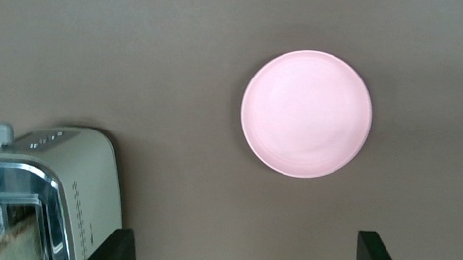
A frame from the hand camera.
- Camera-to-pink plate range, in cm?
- 60.9 cm
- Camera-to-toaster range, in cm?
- 45.2 cm
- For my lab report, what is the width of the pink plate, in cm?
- 20.1 cm
